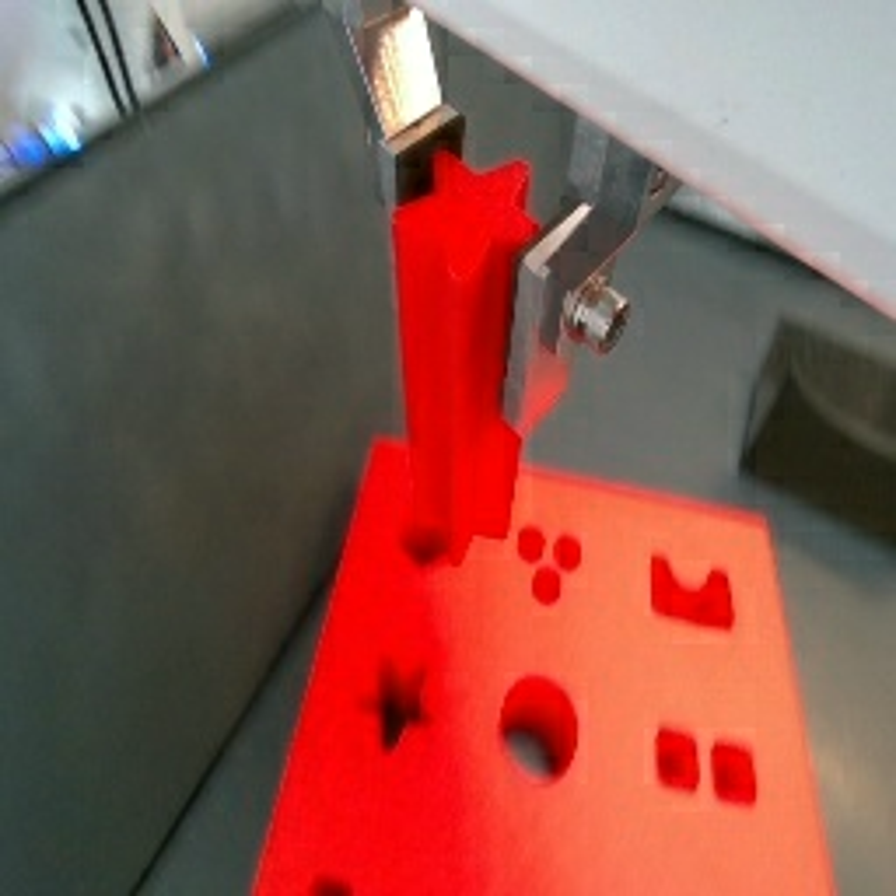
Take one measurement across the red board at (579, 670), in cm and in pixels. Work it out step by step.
Real size ≈ 22.9 cm
Edges: (316, 670), (789, 670)
Apparent size = 789 − 316 = 473 px
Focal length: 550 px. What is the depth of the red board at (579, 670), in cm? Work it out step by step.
Depth = focal length × real size ÷ apparent size = 550 × 22.9 ÷ 473 = 26.6 cm
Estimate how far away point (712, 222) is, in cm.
53.3
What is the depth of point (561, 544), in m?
0.303
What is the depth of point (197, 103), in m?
0.307
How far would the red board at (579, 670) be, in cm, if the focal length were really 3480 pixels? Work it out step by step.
Depth = focal length × real size ÷ apparent size = 3480 × 22.9 ÷ 473 = 168.5 cm
